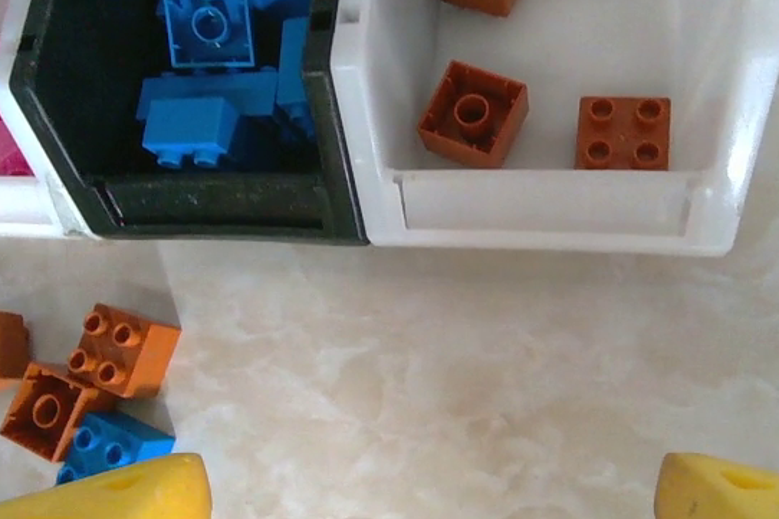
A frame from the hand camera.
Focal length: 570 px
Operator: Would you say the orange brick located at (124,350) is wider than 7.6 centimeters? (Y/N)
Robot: N
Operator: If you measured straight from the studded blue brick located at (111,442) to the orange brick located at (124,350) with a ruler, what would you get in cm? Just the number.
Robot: 3.6
